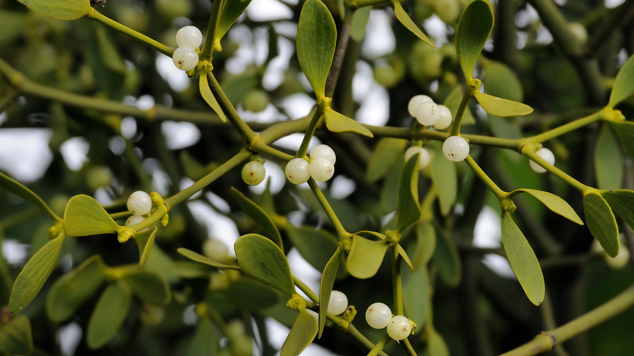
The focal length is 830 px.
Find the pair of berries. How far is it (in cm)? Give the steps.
Position in the image: (313, 168)
Edges: (286, 176), (336, 156)
Apparent size = √((336 - 286)² + (176 - 156)²) = 54 px
True size ≈ 1.8 cm
Depth = focal length · true size / apparent size = 830 · 1.8 / 54 = 27.7 cm
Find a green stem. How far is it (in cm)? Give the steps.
Position in the image: (130, 32)
Edges: (89, 12), (173, 54)
Apparent size = √((173 - 89)² + (54 - 12)²) = 94 px
True size ≈ 2.9 cm
Depth = focal length · true size / apparent size = 830 · 2.9 / 94 = 25.6 cm
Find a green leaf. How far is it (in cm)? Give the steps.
Position in the image: (522, 260)
Edges: (503, 213), (541, 303)
Apparent size = √((541 - 503)² + (303 - 213)²) = 98 px
True size ≈ 3.1 cm
Depth = focal length · true size / apparent size = 830 · 3.1 / 98 = 26.3 cm
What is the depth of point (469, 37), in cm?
25.6
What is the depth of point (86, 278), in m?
0.35
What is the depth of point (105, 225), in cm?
24.9
